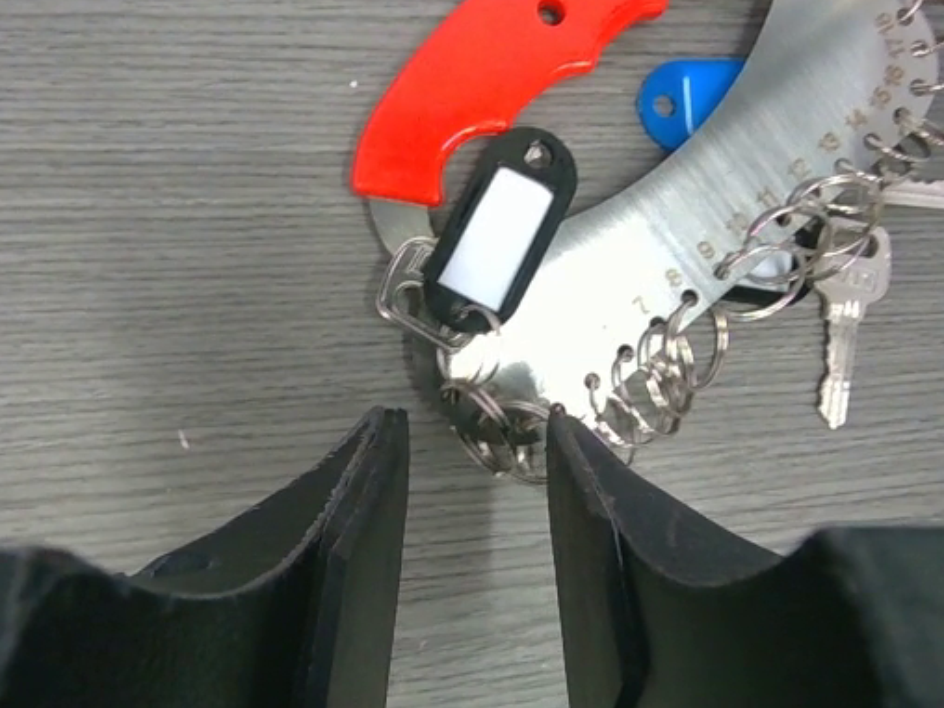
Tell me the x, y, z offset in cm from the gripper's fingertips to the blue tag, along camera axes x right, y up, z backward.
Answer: 4.9, 7.8, -2.3
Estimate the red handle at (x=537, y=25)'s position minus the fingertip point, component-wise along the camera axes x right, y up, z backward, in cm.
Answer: 1.3, 8.8, -1.0
